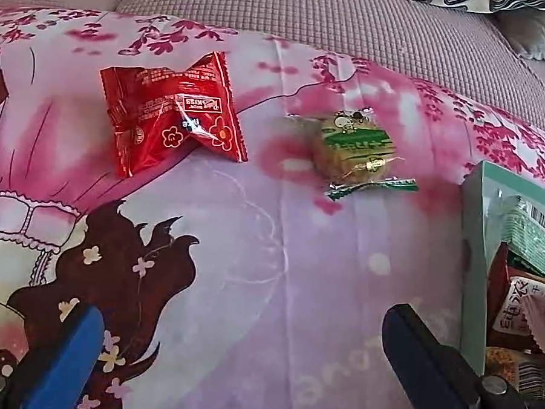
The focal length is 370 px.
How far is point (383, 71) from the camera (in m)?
0.30
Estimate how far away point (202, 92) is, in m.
0.20
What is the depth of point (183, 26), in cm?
29.9
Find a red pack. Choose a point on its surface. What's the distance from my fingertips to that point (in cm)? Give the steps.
Where the fingertips would meet: at (239, 303), depth ~ 13.1 cm
Red pack: at (170, 113), depth ~ 19.6 cm
Ahead = object depth - fingertip depth = 19.6 - 13.1 = 6.5 cm
Right of the fingertips ~ -3.8 cm
Down from the fingertips ~ -8.6 cm
Distance = sqrt(ahead**2 + right**2 + down**2) = sqrt(6.5**2 + (-3.8)**2 + (-8.6)**2) = 11.4 cm
